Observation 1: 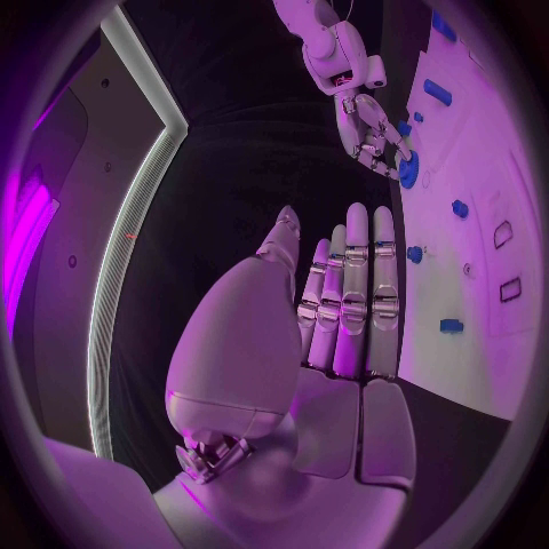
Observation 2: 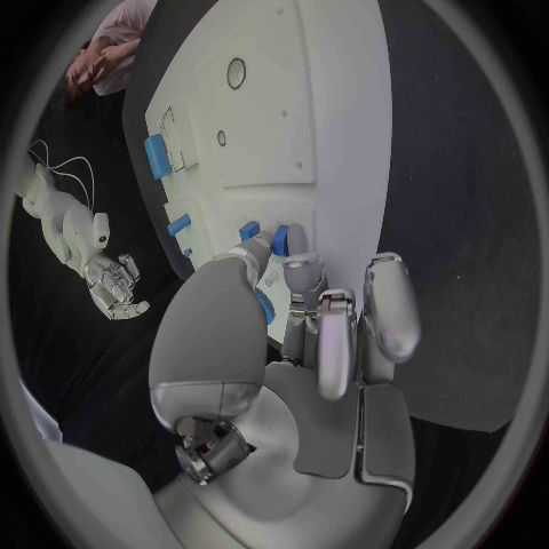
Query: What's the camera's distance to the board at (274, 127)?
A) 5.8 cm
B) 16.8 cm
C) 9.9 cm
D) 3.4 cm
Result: C) 9.9 cm
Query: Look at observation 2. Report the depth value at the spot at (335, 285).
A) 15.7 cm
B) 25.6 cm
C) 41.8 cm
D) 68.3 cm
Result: A) 15.7 cm
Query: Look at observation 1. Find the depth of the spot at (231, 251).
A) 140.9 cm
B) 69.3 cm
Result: B) 69.3 cm
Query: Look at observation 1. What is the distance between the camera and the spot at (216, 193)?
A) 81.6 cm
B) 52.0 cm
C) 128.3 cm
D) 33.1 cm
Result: A) 81.6 cm
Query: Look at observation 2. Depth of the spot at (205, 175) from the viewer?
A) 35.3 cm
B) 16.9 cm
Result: B) 16.9 cm
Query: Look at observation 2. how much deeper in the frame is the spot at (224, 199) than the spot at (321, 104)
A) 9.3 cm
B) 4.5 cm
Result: A) 9.3 cm
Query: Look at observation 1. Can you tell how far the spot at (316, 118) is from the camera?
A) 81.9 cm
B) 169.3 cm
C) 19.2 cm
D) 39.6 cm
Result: A) 81.9 cm
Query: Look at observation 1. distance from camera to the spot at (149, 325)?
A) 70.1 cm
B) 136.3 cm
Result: A) 70.1 cm
